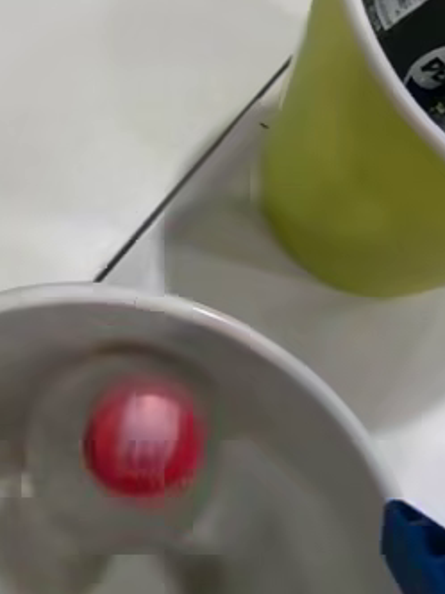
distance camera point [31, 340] 235 mm
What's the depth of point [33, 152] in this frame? 448 mm
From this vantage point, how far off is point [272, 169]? 419 mm
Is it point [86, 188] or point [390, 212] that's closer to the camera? point [390, 212]
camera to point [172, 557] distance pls 378 mm
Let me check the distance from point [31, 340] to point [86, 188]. 230 mm
